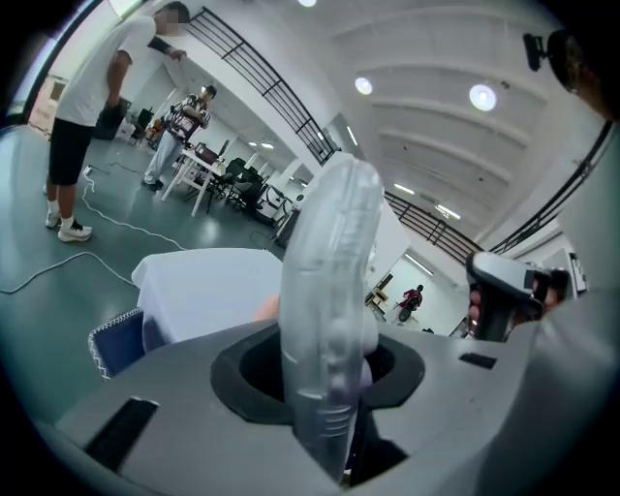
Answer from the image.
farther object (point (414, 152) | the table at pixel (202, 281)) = point (414, 152)
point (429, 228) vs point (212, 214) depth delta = 6 feet
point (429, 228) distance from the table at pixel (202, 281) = 19 feet
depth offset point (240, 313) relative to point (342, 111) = -12 feet
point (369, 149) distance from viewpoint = 19 feet
